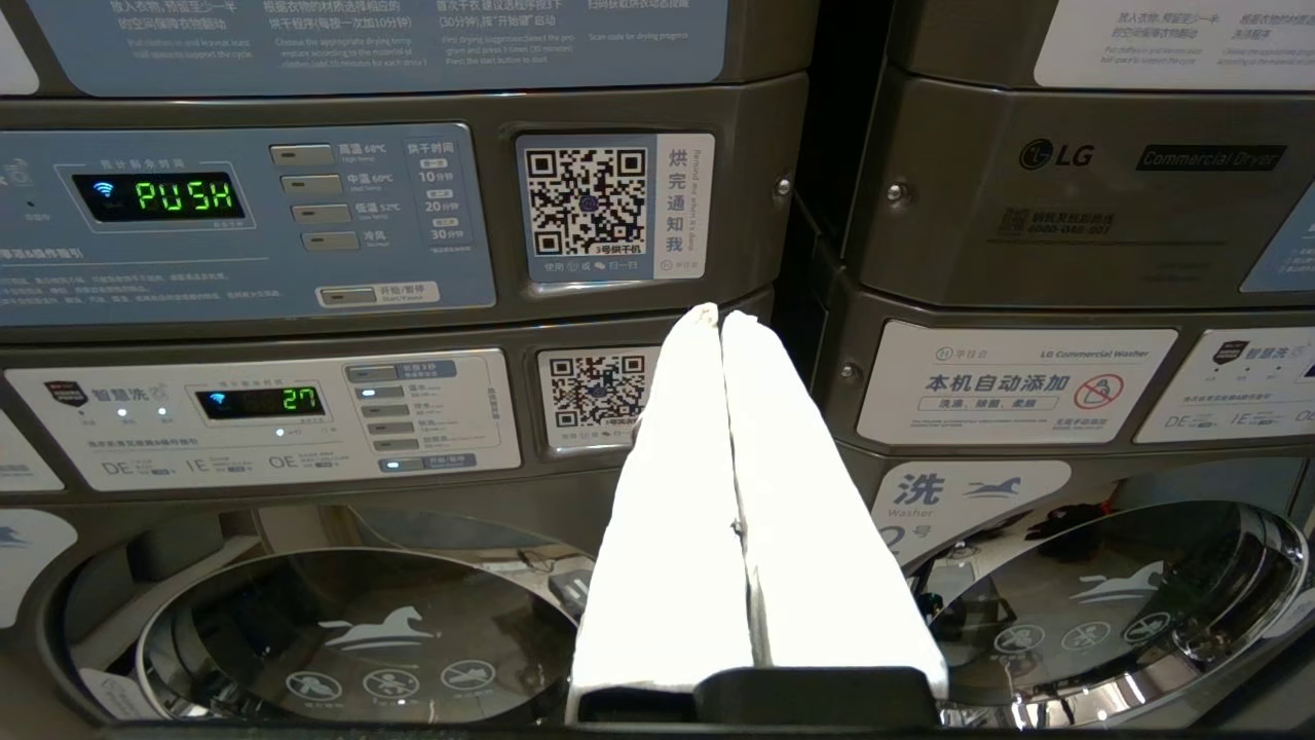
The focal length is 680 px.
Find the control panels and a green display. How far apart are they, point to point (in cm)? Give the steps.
Control panels: pixel (248, 220), depth ≈ 33.4 cm
Green display: pixel (186, 195), depth ≈ 32.6 cm
Offset in the image plane ≈ 2.7 cm
Depth offset = 33.4 - 32.6 = 0.8 cm
Straight-line distance = sqrt(offset in the image plane^2 + depth offset^2) = sqrt(2.7^2 + 0.8^2) = 2.8 cm
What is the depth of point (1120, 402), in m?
0.48
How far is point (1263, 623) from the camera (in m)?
0.74
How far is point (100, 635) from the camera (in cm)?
58.8
